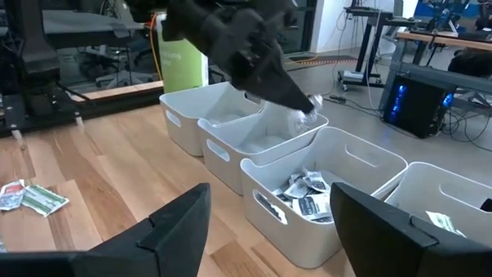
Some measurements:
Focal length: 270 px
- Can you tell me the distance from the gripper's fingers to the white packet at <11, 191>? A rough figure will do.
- 18 in in a straight line.
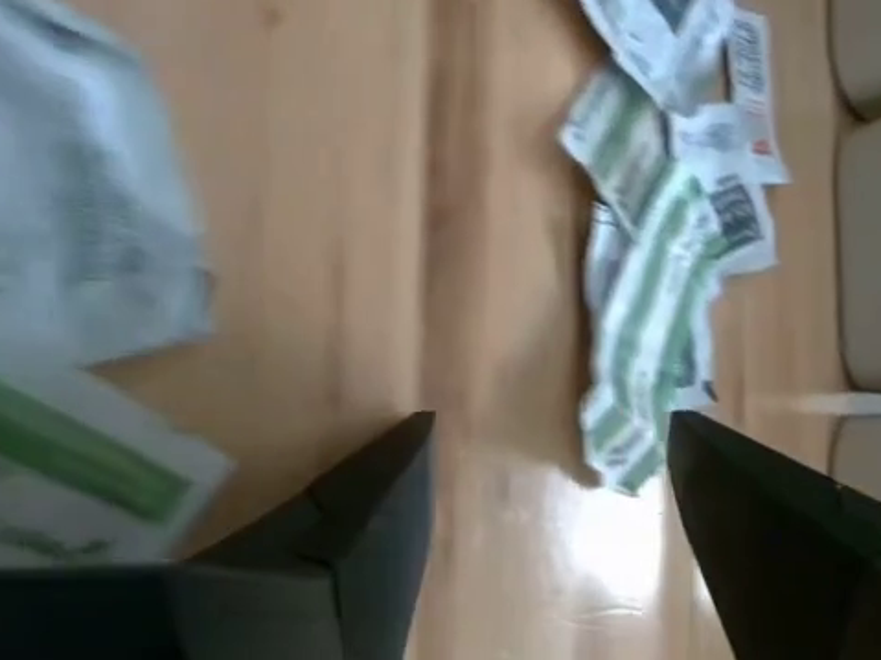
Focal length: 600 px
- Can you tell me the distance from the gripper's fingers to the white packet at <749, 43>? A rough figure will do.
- 7 in in a straight line.
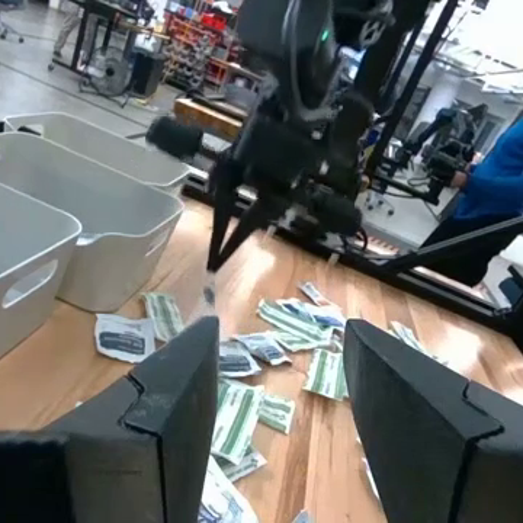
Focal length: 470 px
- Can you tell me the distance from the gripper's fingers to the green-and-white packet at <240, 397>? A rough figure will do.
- 10 in in a straight line.
